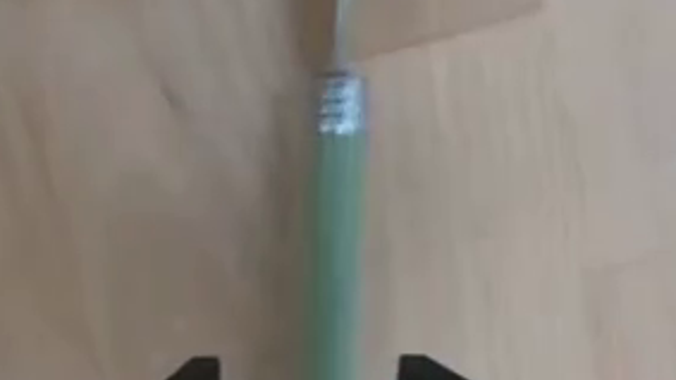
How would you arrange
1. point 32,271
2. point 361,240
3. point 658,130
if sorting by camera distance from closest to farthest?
1. point 32,271
2. point 361,240
3. point 658,130

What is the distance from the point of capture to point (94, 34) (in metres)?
0.12

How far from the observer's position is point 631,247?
162 millimetres

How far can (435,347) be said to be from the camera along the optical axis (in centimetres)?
14.8

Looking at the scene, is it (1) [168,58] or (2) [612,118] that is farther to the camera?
(2) [612,118]

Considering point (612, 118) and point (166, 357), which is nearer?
point (166, 357)

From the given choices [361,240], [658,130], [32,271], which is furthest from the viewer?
[658,130]

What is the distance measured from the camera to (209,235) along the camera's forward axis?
0.13 meters

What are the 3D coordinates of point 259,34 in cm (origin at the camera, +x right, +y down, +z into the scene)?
(-1.3, -2.5, 13.0)

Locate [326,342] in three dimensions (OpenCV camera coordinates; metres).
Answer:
(-0.002, 0.028, 0.139)

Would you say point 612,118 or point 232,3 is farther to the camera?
point 612,118

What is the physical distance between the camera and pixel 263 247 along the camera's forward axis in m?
0.13

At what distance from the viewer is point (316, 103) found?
0.442 feet

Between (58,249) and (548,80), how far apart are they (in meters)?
0.09

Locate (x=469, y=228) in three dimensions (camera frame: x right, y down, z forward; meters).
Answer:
(0.024, 0.007, 0.148)

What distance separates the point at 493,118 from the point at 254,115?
0.149 ft

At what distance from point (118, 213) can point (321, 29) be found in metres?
0.05

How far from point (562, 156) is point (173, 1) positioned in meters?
0.08

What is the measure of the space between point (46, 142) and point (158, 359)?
4.1 centimetres

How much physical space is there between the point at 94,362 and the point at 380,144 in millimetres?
62

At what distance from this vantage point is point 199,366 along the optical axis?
3.86 inches

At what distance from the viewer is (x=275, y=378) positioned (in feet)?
0.45

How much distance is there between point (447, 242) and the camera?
14.6cm
